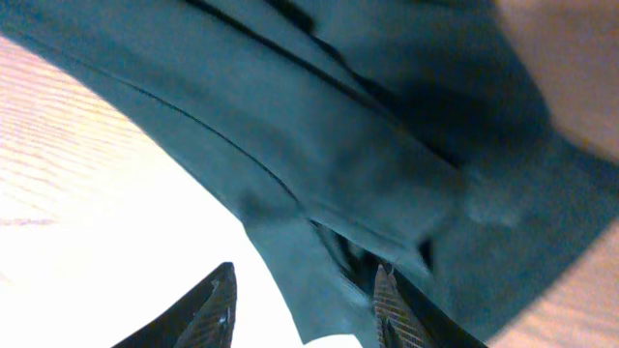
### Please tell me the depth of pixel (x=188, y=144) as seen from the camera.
19.9 cm

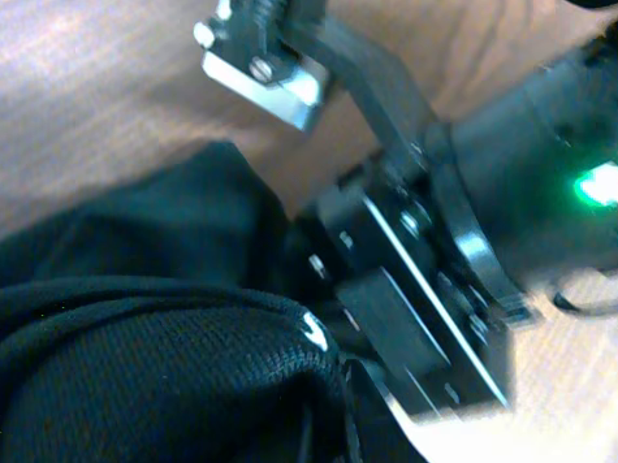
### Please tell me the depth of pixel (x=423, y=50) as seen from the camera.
28.1 cm

